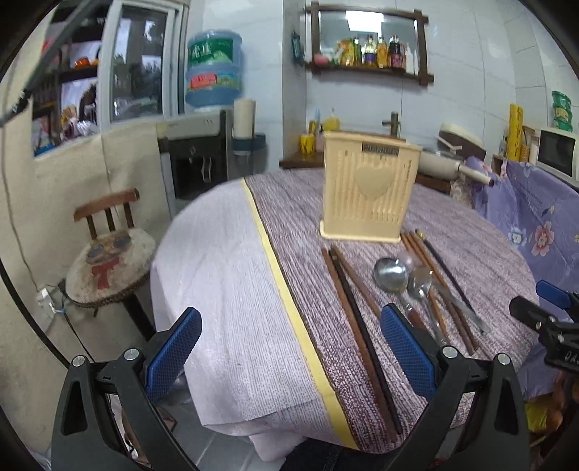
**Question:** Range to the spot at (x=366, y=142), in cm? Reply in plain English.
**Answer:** In this image, the depth of the spot at (x=366, y=142) is roughly 25.2 centimeters.

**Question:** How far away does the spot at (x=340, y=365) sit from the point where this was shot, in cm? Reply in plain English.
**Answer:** The range from the camera to the spot at (x=340, y=365) is 15.6 centimeters.

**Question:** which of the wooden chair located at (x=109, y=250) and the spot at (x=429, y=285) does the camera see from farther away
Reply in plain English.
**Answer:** From the camera's viewpoint, the farther of the wooden chair located at (x=109, y=250) and the spot at (x=429, y=285) is the wooden chair located at (x=109, y=250).

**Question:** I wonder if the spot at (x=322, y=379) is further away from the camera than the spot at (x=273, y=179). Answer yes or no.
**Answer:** No

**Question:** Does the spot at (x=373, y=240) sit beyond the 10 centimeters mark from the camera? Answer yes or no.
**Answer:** Yes

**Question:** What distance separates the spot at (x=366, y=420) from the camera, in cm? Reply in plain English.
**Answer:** The spot at (x=366, y=420) lies at roughly 11.1 centimeters from the camera.

